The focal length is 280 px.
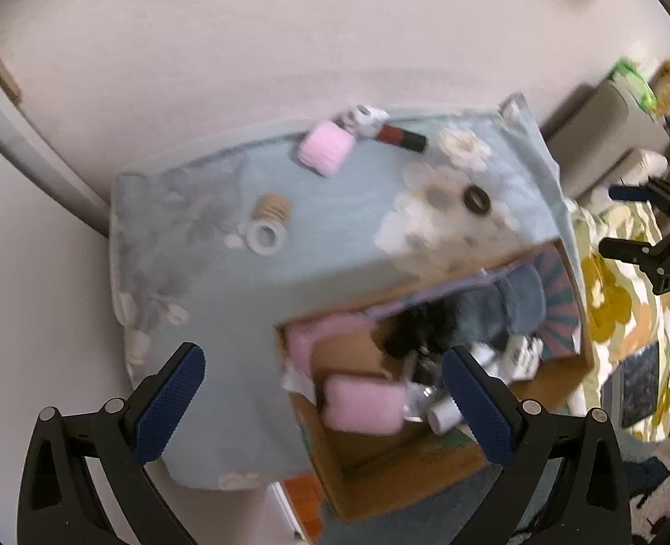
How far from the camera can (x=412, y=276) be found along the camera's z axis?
343 mm

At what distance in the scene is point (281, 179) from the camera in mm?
344

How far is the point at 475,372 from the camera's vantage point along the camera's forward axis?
8.6 cm

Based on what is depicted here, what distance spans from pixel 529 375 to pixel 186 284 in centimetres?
42.2

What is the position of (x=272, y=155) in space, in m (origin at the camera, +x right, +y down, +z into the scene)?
(-0.083, -0.159, 0.353)

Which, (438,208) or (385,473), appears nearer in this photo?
(385,473)

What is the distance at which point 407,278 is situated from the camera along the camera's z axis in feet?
1.116

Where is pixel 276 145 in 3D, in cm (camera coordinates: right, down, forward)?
(-7.9, -17.7, 35.9)

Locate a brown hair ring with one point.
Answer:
[476,198]

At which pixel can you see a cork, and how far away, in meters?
(271, 208), 0.325 meters

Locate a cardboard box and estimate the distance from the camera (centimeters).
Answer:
(398, 472), 22.9 centimeters

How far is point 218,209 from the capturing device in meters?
0.311

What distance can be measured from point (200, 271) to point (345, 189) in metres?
0.207

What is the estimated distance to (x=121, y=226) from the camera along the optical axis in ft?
0.906

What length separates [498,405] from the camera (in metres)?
0.069

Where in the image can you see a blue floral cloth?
[214, 316]

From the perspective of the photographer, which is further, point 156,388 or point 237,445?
point 237,445

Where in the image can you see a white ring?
(267, 235)

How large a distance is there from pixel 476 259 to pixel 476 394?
0.322 metres

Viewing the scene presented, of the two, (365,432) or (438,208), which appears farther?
(438,208)

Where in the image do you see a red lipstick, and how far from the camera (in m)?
[402,138], 0.356 m

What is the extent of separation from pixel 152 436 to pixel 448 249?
0.376 m

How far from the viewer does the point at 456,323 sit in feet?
0.892
